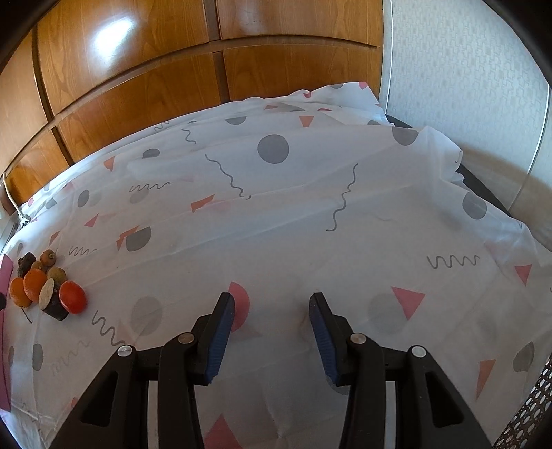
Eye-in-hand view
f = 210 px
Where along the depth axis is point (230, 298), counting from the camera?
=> 109 mm
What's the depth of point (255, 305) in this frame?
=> 127 mm
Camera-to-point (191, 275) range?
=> 144 mm
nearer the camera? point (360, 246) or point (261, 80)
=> point (360, 246)
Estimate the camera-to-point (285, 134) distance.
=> 187 mm
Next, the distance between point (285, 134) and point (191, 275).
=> 152 mm
